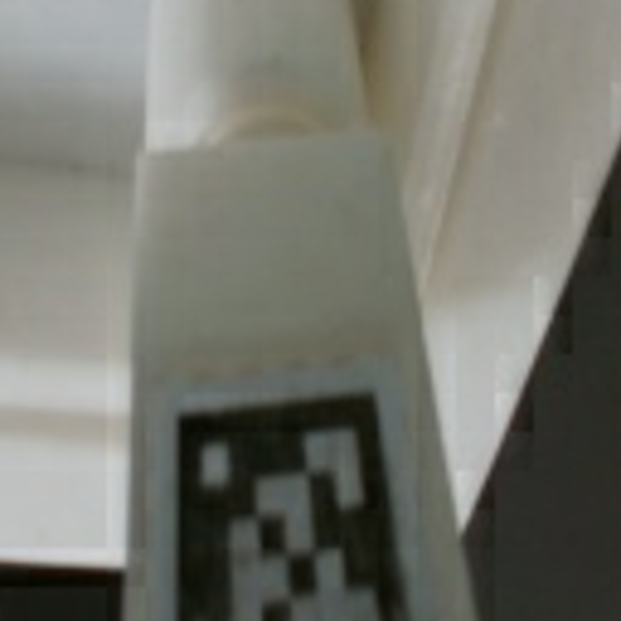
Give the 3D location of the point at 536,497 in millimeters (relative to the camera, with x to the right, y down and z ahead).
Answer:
(56, 26, 194)

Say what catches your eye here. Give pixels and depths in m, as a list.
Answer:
- black-and-white square tag (293, 570): 0.066 m

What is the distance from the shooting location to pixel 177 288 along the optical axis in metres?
0.077

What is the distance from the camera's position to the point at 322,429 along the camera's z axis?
71mm

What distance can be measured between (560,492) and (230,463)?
0.470 feet

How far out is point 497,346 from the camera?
0.399 feet

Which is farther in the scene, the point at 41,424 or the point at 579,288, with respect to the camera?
the point at 579,288

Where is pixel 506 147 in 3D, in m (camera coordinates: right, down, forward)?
(0.027, -0.012, 0.105)

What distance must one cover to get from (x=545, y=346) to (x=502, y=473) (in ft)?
0.084

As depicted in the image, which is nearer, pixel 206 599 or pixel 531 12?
pixel 206 599

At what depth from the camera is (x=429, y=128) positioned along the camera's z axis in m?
0.103

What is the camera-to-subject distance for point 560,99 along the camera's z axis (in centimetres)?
10.2

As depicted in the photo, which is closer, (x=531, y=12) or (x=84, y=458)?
(x=531, y=12)

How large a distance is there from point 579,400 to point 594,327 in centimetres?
1.4

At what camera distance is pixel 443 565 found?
0.067 m

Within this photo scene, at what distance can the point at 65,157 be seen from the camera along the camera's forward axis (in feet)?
0.411

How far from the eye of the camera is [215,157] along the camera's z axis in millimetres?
83
